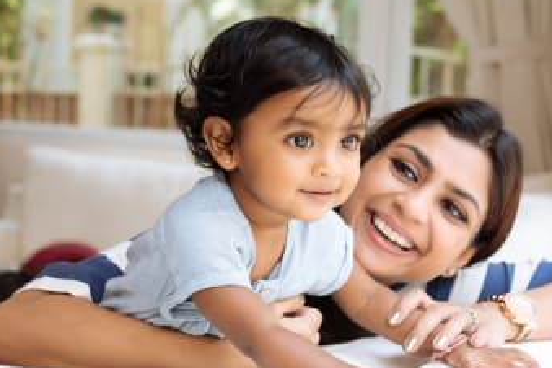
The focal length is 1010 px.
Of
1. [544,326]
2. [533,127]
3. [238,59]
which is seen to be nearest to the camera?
[238,59]

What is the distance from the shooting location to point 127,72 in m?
4.55

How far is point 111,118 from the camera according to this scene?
4.61 meters

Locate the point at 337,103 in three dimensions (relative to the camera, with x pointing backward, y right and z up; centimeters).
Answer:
(-101, 6, 8)

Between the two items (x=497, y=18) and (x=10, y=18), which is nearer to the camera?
(x=497, y=18)

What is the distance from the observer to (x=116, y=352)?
1145mm

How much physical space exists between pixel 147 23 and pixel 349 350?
3.47 meters

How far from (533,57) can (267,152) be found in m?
2.37

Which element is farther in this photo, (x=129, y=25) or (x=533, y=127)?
(x=129, y=25)

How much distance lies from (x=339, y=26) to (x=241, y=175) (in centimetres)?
293

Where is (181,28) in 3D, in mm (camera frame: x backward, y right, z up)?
(-4356, -407, 670)

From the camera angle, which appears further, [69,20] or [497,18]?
[69,20]

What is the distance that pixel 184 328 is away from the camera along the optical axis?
3.82ft

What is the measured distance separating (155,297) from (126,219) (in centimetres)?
236

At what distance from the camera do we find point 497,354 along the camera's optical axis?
110cm

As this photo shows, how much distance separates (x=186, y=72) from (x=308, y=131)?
0.70 ft

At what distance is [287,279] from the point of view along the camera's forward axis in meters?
1.17

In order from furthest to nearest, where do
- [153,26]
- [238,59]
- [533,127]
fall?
[153,26] > [533,127] > [238,59]

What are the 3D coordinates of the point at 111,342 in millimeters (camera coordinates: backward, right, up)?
(-1147, -188, -181)

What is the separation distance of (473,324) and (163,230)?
38 cm

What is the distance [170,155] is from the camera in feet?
13.4

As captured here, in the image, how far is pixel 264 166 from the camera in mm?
1013

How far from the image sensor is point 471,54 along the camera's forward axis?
3.34 m
